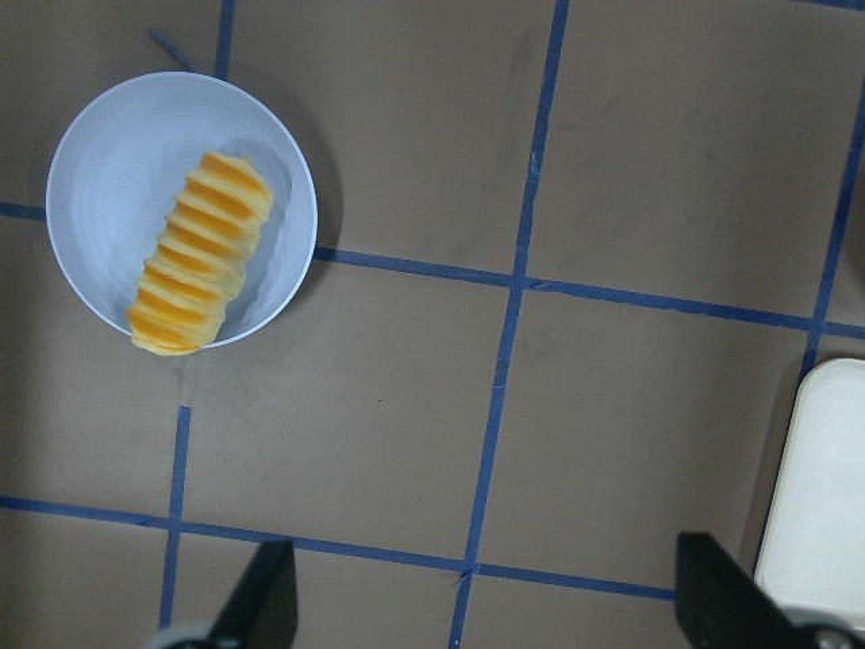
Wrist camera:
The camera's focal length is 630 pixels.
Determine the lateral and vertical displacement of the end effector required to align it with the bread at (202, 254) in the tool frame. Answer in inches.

left by 6.9 in, up by 3.0 in

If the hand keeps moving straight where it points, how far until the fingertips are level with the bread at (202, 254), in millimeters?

286 mm

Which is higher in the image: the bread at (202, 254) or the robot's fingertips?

the bread at (202, 254)

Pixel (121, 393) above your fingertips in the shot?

yes

